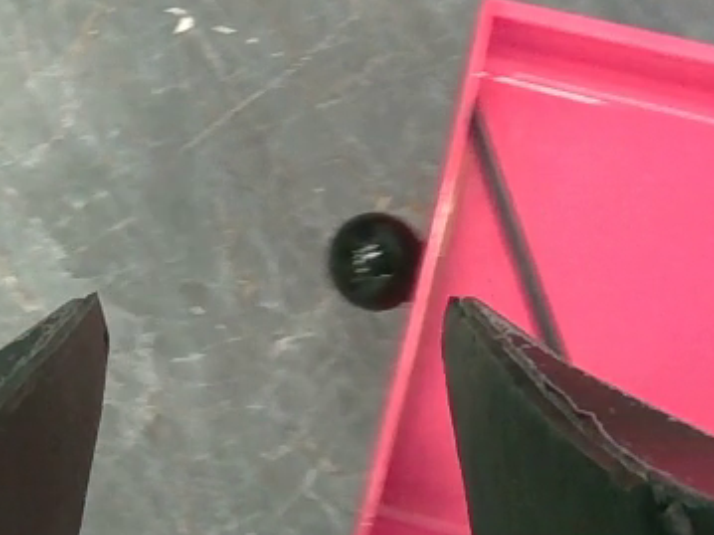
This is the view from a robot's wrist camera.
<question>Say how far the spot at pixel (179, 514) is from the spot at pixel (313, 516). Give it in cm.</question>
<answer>5.7 cm.</answer>
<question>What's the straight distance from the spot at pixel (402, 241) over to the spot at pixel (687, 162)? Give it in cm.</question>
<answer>10.1 cm.</answer>
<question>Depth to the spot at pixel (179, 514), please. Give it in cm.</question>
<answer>35.6 cm.</answer>
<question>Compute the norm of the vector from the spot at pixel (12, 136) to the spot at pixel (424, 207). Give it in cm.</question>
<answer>18.0 cm.</answer>
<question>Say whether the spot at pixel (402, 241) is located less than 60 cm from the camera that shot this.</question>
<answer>Yes.</answer>
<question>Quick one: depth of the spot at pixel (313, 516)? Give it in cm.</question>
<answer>37.3 cm.</answer>
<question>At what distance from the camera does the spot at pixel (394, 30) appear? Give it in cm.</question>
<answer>38.8 cm.</answer>
